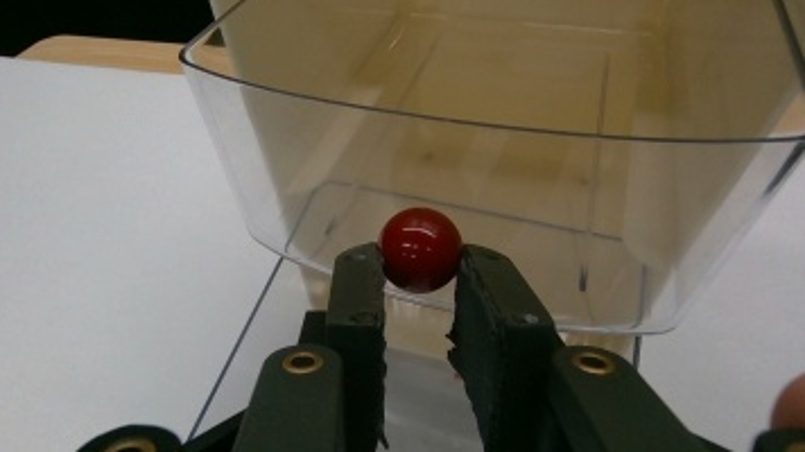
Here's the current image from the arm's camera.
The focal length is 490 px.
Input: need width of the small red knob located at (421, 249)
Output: About 1.7 cm
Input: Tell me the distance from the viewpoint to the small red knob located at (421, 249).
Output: About 10.3 cm
